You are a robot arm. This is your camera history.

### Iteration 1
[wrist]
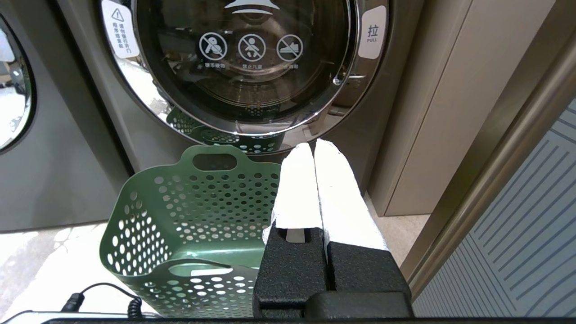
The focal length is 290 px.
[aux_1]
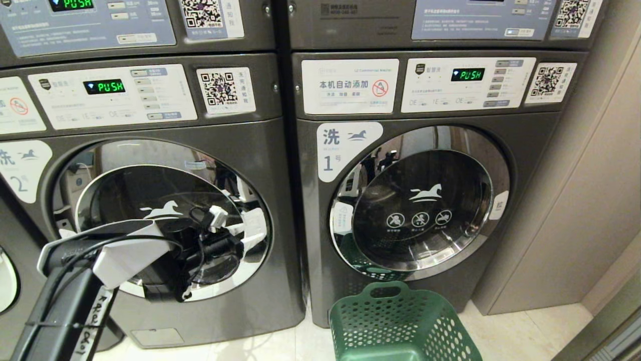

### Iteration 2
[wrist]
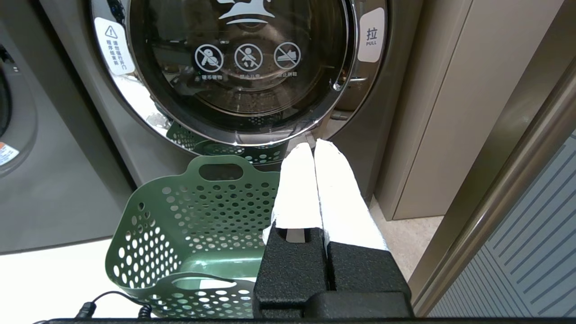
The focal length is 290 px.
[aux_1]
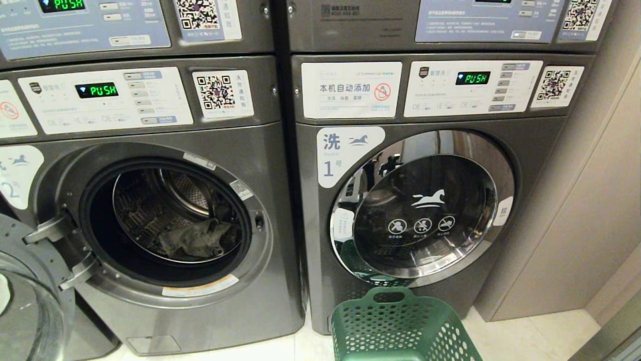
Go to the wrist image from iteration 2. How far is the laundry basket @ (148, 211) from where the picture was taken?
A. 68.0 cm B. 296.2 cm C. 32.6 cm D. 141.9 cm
A.
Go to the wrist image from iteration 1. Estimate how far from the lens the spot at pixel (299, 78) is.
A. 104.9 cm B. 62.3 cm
B.
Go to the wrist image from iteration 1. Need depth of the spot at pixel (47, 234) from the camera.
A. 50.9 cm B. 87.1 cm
B.
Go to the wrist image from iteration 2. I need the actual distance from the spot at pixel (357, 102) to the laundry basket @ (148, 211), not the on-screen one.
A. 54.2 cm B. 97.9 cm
A.
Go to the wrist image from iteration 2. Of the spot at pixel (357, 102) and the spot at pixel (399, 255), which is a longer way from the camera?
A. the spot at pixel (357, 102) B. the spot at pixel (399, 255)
B.
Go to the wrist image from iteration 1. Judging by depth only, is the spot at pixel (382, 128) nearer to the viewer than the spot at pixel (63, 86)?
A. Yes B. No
B.
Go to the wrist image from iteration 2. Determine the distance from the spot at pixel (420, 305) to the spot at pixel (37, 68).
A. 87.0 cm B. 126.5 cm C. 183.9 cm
A.
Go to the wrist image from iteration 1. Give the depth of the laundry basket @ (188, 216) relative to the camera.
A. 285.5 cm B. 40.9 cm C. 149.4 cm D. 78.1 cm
D.
